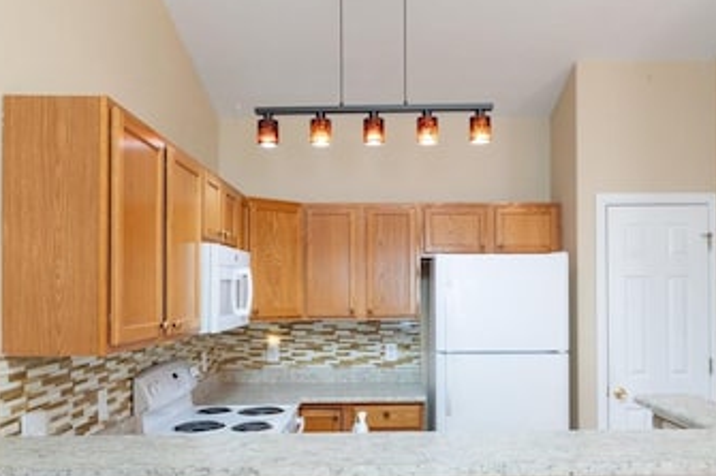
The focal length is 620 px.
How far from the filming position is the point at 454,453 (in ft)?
4.74

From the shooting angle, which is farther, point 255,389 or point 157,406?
point 255,389

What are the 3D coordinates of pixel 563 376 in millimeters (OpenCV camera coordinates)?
(1211, 823, 3533)

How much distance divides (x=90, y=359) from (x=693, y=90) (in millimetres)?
3685

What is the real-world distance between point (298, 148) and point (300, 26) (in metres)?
1.07

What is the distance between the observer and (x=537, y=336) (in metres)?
3.57

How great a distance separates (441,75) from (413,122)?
0.50 meters

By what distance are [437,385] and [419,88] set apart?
1.95 metres

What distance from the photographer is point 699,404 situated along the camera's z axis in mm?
1991

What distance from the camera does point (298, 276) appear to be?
163 inches

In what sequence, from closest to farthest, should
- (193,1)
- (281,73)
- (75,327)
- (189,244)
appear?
(75,327)
(189,244)
(193,1)
(281,73)

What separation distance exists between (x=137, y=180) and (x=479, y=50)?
2.45 metres

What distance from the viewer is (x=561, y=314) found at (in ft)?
11.8

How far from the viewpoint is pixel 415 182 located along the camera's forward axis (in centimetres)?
452

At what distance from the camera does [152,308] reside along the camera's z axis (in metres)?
2.14

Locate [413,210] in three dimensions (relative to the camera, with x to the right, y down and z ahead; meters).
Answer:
(0.38, -0.18, 4.23)

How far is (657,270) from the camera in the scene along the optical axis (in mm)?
3696

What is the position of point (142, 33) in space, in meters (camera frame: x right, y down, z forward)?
(-1.04, -0.98, 3.14)

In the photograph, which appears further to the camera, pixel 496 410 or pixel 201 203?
pixel 496 410

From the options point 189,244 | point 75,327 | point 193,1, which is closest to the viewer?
point 75,327

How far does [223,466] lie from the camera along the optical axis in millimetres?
1367

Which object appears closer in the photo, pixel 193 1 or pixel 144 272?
pixel 144 272

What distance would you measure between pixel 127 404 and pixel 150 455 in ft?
5.01
